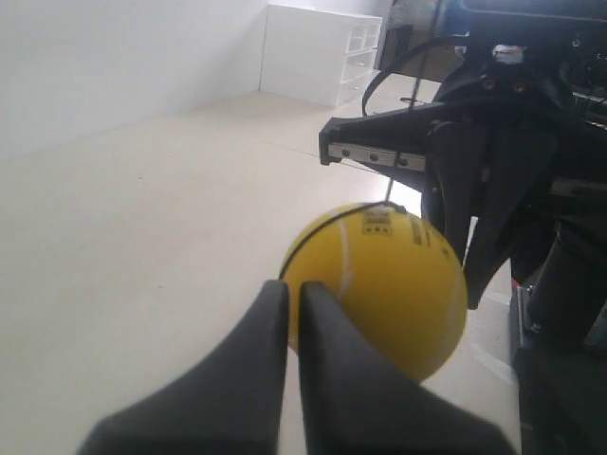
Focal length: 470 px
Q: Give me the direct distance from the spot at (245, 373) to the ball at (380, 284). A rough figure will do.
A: 7cm
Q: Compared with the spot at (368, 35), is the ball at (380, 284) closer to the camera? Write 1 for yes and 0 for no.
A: 1
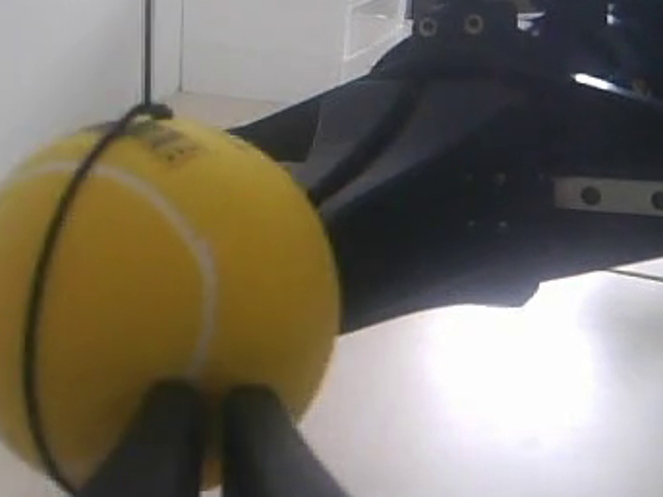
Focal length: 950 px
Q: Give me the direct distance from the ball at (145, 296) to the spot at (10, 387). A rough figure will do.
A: 2cm
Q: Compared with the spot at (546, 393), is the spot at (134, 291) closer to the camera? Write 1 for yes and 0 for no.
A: 1
